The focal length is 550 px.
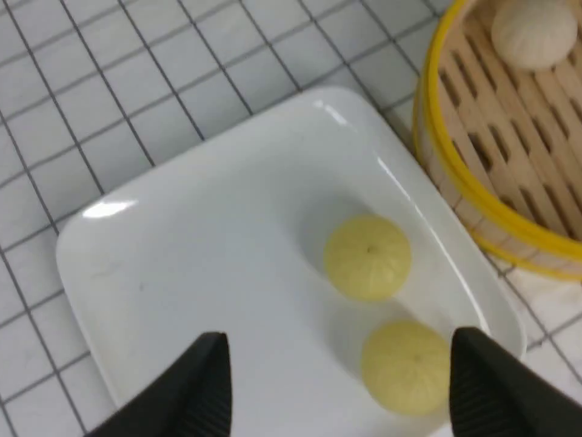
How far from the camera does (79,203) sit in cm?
41.2

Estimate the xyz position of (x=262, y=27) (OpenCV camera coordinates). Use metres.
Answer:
(-0.023, -0.156, 0.455)

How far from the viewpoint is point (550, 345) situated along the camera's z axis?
1.121 ft

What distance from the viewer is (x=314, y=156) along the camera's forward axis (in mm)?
392

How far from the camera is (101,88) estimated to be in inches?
17.55

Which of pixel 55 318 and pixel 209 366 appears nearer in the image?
pixel 209 366

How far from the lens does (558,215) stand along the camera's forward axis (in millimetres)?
336

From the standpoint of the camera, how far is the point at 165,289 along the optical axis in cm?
37.7

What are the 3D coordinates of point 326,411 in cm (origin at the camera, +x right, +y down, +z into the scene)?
(2.2, 12.0, 34.0)

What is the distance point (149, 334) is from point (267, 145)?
15.3 centimetres

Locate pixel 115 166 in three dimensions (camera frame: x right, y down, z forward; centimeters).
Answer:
(-13.0, -3.9, 41.8)

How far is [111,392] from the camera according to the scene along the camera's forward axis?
345mm

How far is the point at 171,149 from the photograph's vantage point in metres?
0.417

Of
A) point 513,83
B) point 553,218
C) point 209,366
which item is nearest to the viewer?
point 209,366

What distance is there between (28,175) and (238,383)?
0.224 m

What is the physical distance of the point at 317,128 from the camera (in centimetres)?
39.5

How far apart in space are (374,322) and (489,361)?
25.9 cm

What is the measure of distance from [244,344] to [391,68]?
0.234 metres

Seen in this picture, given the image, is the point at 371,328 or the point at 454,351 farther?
the point at 371,328

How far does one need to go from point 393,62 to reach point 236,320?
22.9cm

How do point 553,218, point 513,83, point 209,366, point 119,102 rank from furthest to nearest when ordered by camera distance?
point 119,102, point 513,83, point 553,218, point 209,366

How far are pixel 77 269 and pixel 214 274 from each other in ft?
0.295
